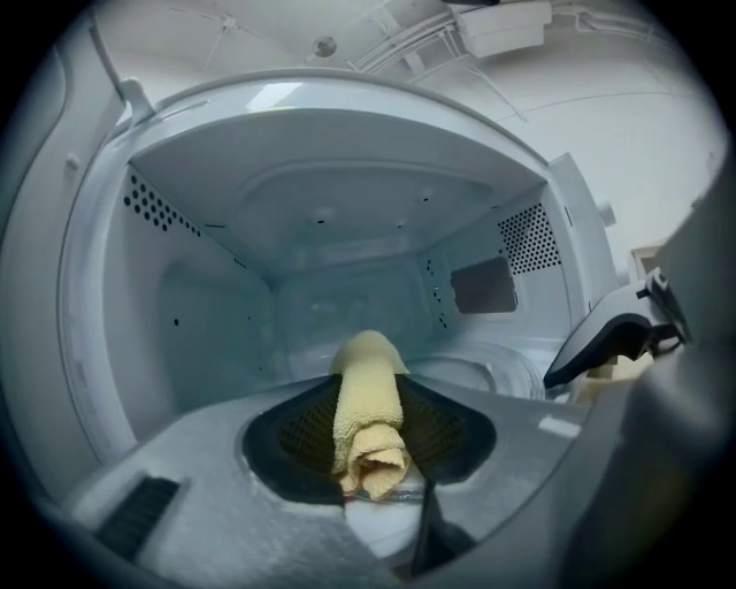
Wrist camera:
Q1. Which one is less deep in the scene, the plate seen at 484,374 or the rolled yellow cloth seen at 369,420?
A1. the rolled yellow cloth

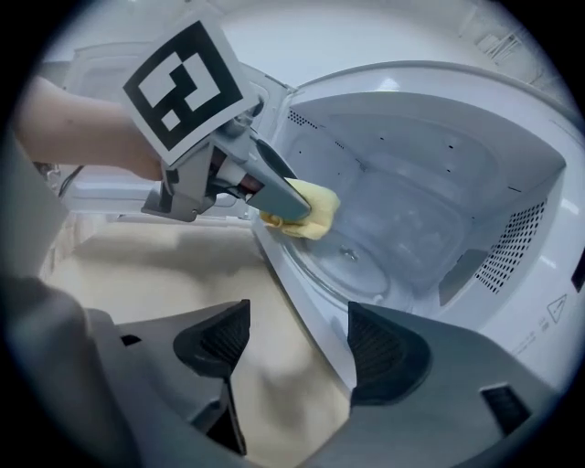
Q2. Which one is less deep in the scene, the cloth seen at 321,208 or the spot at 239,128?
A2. the spot at 239,128

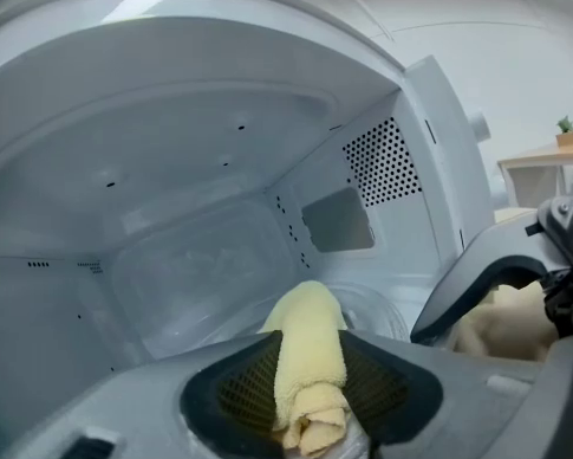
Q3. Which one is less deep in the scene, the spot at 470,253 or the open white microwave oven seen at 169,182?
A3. the spot at 470,253

